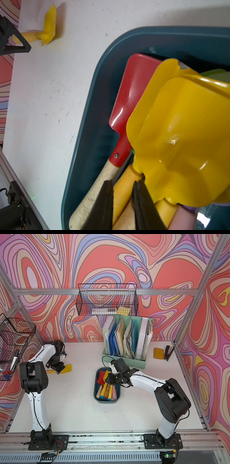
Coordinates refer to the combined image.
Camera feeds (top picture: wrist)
Input: How far is the dark teal storage box seen at (x=207, y=39) from the end of the gripper fingers?
Output: Approximately 11.2 cm.
Input: fingers -> the yellow shovel seen at (x=197, y=139): lateral, vertical, depth?
Output: Should be 5.2 cm right, 3.0 cm up and 1.5 cm forward.
